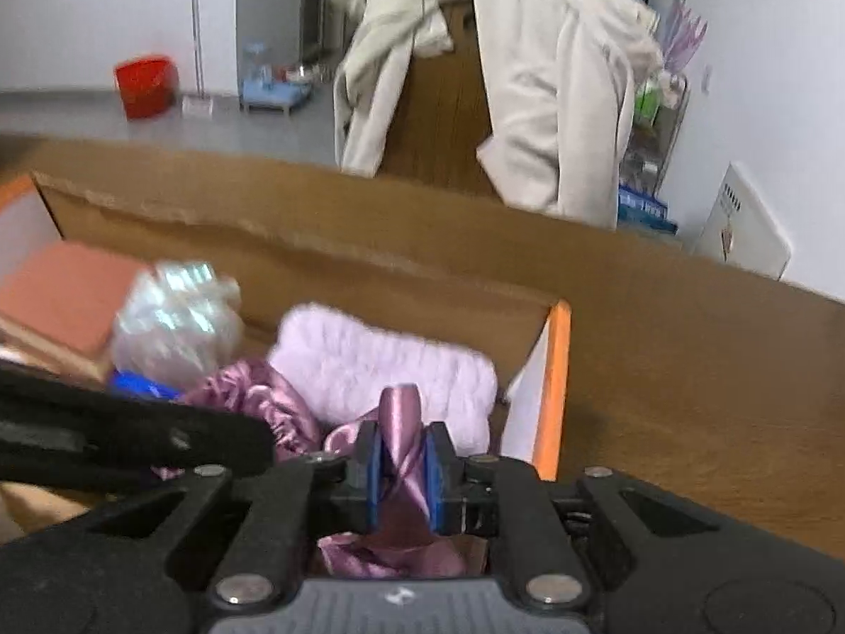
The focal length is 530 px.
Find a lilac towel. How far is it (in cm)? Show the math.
Location: (339, 362)
Edges: (271, 350), (489, 414)
Size in the image = √((489 − 271)² + (414 − 350)²) = 227 px
Physical size ≈ 9.6 cm
Depth = focal length × physical size ÷ size in the image = 530 × 9.6 ÷ 227 = 22.4 cm
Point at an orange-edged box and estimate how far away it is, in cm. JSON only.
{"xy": [520, 327], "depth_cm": 22.6}
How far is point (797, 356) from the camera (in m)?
0.309
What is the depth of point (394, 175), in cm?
95.0
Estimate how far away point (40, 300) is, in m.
0.240
